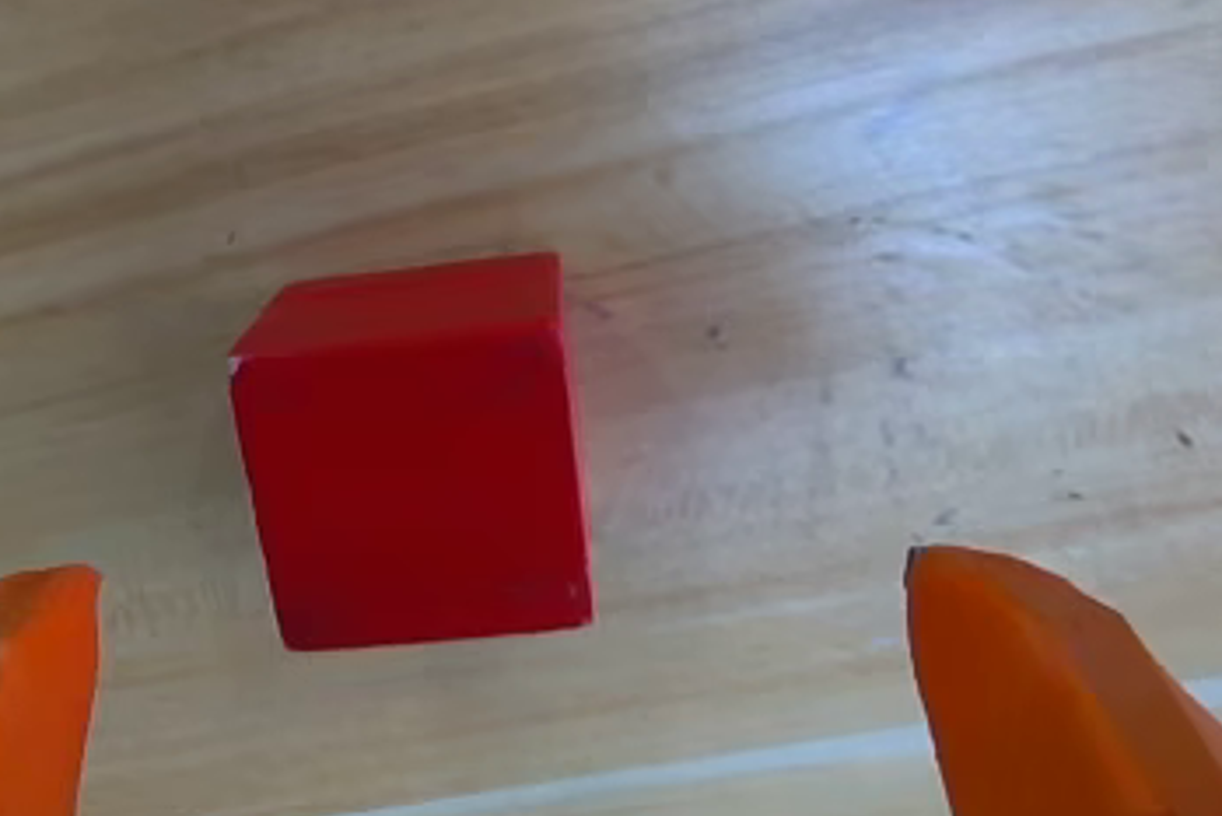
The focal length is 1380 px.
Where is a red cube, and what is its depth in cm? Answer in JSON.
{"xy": [407, 450], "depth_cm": 16.3}
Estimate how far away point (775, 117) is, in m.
0.18
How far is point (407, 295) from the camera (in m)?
0.18
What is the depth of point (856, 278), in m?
0.19
